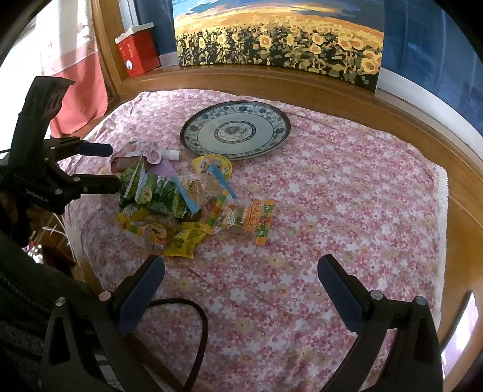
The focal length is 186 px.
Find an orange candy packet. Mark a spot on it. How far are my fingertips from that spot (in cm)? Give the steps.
Where the fingertips would meet: at (244, 253), depth ≈ 12.9 cm
Orange candy packet: at (256, 220), depth ≈ 17.7 cm
Forward = object depth − fingertip depth = 17.7 − 12.9 = 4.8 cm
Right of the fingertips ≈ 1.3 cm
Down from the fingertips ≈ -1.9 cm
Distance = √(forward² + right² + down²) = √(4.8² + 1.3² + (-1.9)²) = 5.3 cm
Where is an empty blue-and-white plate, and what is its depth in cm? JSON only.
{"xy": [272, 135], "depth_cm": 27.4}
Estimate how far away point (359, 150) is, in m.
0.23
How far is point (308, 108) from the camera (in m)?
0.28
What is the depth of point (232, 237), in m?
0.18
